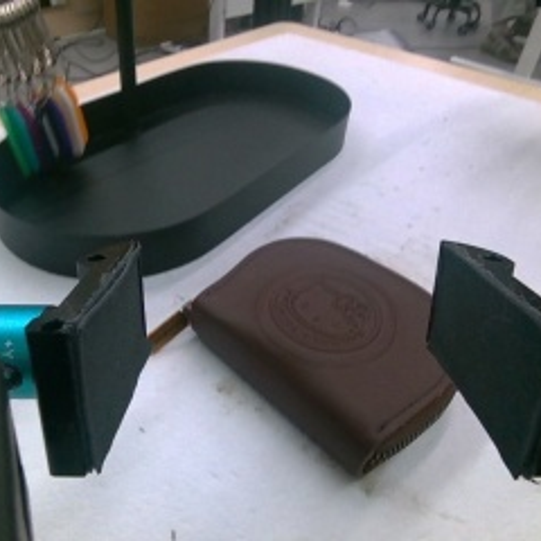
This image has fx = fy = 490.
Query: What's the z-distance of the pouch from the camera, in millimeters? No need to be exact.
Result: About 203 millimeters
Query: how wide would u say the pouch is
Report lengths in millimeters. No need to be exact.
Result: About 106 millimeters
